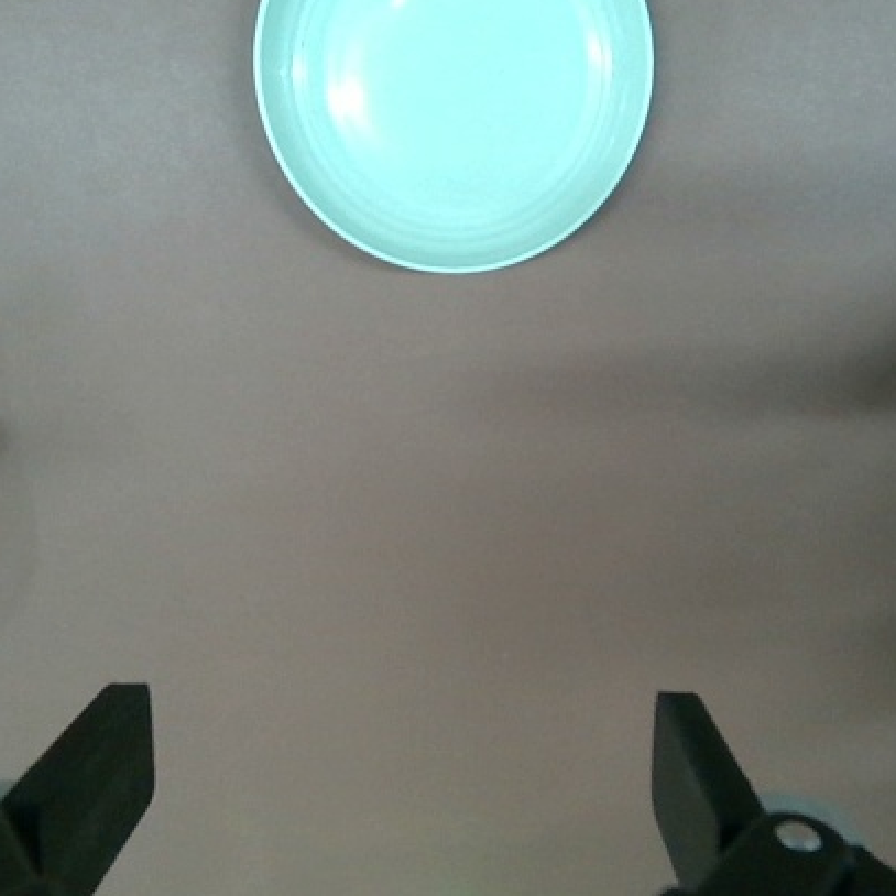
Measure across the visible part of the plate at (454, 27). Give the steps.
Actual size ≈ 19.8 cm
Edges: (256, 75), (650, 75)
Size in pixels = 650 - 256 = 394 px
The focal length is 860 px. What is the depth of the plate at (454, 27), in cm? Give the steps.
Depth = focal length · actual size / size in pixels = 860 · 19.8 / 394 = 43.2 cm
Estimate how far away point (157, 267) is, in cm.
46.9
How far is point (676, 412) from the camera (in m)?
0.508
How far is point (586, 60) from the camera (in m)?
0.440
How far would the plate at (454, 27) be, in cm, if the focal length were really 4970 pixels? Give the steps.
Depth = focal length · actual size / size in pixels = 4970 · 19.8 / 394 = 249.8 cm
